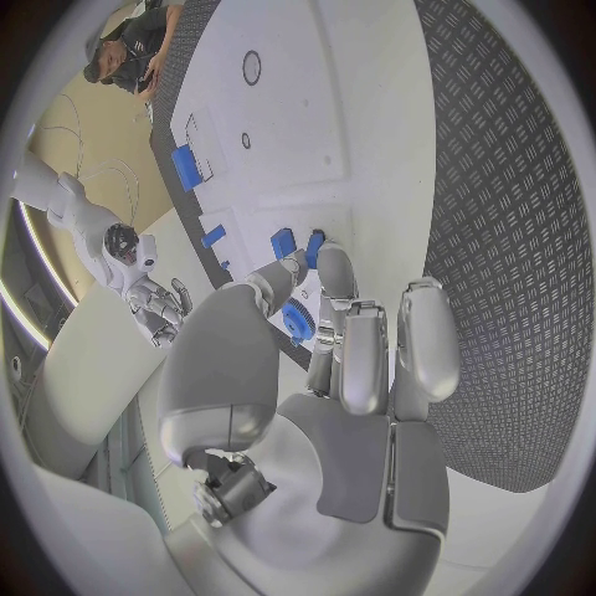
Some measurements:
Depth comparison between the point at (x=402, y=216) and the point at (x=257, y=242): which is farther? point at (x=257, y=242)
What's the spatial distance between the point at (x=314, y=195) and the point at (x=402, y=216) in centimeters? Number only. 6.3
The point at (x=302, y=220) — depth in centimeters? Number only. 13.1
